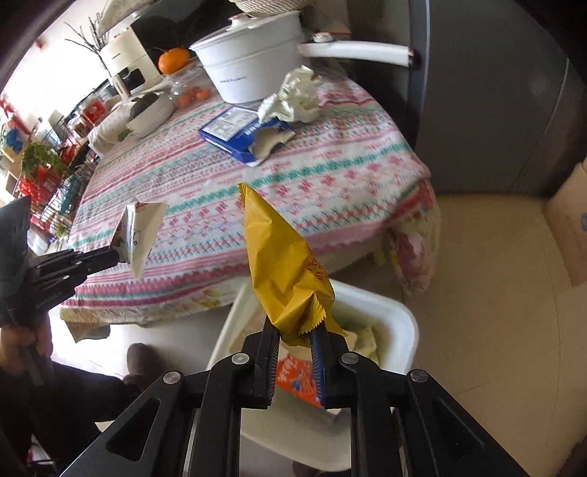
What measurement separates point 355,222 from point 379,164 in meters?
0.080

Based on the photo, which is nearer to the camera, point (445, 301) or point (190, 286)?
point (190, 286)

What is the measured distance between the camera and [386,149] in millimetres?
242

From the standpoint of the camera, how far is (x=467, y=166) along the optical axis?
402 mm

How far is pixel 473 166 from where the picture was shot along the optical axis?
400 mm

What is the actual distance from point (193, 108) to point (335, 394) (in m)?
0.656

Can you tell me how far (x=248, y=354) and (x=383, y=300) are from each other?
0.643 ft

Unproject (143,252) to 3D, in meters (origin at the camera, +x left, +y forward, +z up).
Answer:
(0.124, 0.155, 0.004)

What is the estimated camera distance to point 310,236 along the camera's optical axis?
234 millimetres

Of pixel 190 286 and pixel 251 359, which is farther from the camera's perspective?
pixel 190 286

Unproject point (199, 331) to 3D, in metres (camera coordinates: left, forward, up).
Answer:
(0.260, 0.549, -0.202)

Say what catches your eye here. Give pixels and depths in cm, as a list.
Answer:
- white bin (396, 312): 23.5 cm
- crinkled yellow wrapper (283, 264): 11.0 cm

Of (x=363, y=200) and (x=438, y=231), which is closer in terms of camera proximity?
(x=363, y=200)

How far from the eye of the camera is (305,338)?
10.2 centimetres

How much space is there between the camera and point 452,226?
49.7cm

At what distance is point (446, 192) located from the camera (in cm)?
50.6

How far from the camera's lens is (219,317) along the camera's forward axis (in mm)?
553

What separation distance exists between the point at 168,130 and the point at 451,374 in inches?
35.74
